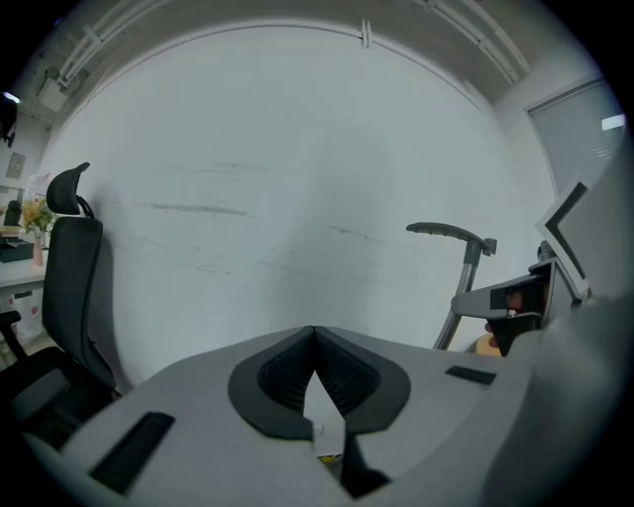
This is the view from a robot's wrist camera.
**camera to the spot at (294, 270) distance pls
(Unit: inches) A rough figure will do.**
12

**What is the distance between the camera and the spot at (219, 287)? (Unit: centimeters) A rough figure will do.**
30

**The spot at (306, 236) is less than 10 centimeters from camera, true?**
Nope

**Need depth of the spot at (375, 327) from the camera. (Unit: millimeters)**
342

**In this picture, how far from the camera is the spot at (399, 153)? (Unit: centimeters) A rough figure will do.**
33

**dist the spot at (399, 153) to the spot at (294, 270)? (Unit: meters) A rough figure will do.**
0.42

